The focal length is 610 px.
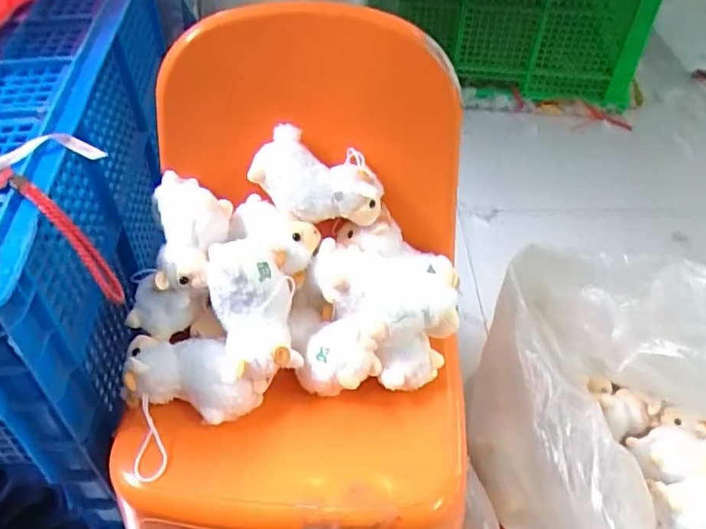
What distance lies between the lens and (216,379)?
0.542 meters

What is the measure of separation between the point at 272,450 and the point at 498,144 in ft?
3.537

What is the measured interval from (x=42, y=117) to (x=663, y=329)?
0.681 metres

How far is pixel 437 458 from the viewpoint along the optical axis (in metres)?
0.538

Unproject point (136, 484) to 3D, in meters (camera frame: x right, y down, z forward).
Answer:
(-0.188, 0.191, 0.520)

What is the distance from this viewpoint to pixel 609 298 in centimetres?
78.5

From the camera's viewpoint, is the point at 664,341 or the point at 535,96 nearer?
the point at 664,341

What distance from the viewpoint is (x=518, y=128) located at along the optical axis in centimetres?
144.7

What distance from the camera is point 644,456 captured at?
76.7cm

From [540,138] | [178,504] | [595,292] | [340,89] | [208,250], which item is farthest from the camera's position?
[540,138]

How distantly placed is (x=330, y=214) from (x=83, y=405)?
0.299 metres

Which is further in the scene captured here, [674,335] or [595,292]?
[595,292]

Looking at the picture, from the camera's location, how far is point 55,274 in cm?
52.6

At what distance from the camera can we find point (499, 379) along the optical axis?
31.78 inches

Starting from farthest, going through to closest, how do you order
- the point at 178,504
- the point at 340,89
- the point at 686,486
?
the point at 686,486
the point at 340,89
the point at 178,504

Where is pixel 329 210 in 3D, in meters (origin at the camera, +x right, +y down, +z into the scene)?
(-0.023, -0.052, 0.588)

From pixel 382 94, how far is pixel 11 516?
512mm

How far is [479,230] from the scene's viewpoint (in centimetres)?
126.5

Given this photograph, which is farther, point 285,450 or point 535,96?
point 535,96

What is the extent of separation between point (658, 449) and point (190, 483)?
22.32 inches

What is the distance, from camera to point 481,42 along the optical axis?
1.410 meters

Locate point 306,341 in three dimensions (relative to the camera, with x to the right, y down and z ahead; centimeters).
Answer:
(-4.6, 7.5, 59.6)

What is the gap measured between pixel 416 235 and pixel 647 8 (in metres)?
0.920
